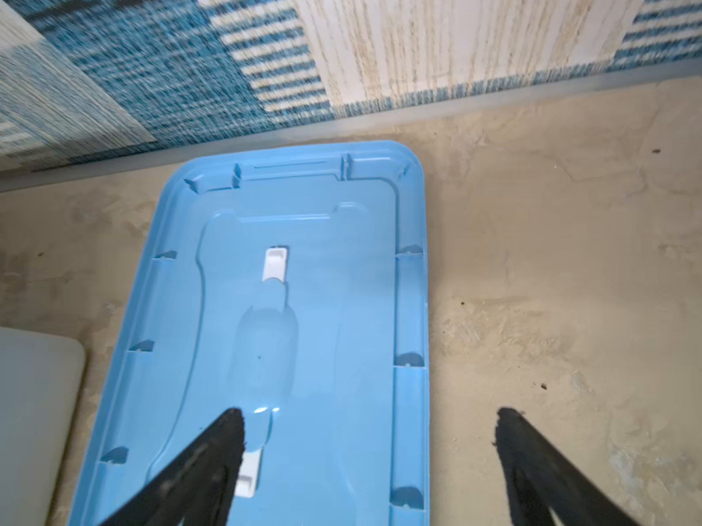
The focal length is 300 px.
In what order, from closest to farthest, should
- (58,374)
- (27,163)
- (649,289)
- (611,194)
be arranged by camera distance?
(649,289) < (611,194) < (58,374) < (27,163)

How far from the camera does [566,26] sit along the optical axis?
22.4 cm

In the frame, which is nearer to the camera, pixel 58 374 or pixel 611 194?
pixel 611 194

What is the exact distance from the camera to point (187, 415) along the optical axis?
235 mm

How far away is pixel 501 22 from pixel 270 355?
30.1 centimetres

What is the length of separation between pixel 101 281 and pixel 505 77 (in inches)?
16.57

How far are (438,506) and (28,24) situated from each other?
446 millimetres

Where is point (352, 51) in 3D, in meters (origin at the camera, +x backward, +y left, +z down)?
(-0.254, -0.002, -0.169)

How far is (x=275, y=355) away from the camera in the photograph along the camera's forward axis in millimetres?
231

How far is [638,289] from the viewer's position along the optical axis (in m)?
0.18

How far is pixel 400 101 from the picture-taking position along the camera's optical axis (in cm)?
29.5

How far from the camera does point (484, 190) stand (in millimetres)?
231

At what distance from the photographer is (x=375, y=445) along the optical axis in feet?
0.64

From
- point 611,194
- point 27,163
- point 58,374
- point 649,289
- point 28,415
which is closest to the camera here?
point 649,289

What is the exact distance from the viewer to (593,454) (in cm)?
16.8

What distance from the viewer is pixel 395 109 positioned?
30.3 cm

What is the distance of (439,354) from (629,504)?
4.92 inches

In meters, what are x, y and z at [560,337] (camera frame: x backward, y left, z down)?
(-0.189, -0.139, 0.046)

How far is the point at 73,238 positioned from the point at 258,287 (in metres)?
0.23

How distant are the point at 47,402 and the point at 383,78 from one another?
0.37m

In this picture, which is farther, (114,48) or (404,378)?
(114,48)

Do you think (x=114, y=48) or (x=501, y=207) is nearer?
(x=501, y=207)

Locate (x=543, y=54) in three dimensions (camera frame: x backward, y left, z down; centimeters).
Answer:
(-24.4, -16.5, -16.7)
